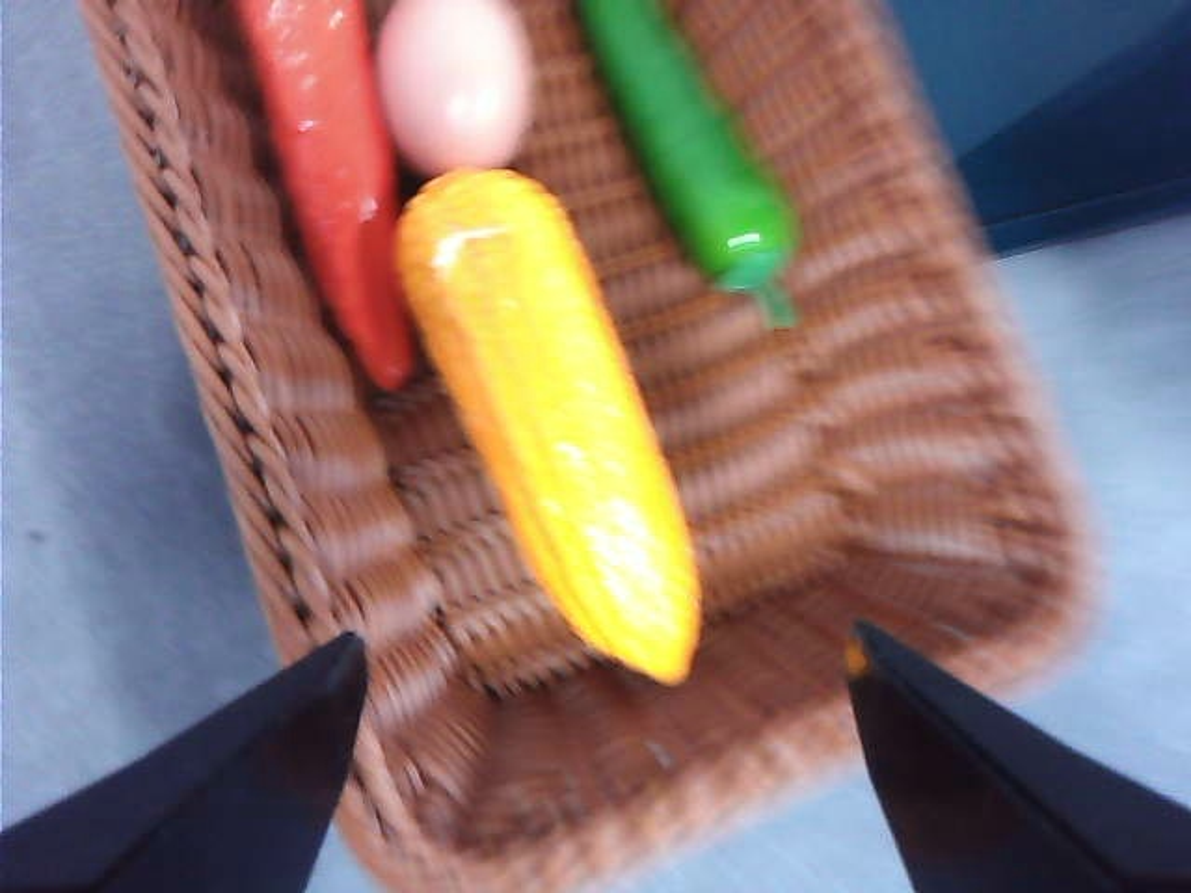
gripper aperture needed for the orange-yellow corn at (548, 419)? Report lengths in cm. Digits only.
Answer: 4.5
Could you figure out which of the brown wicker basket at (910, 466) and the orange-yellow corn at (548, 419) is farther away?
Answer: brown wicker basket
distance from the green pepper at (696, 157) to the orange-yellow corn at (548, 419)? Report lengths in cm. Digits only.
Answer: 9.6
Determine the distance from the brown wicker basket at (910, 466) to the red carrot at (334, 170). Report lengths in cm. Digits only.
Answer: 18.2
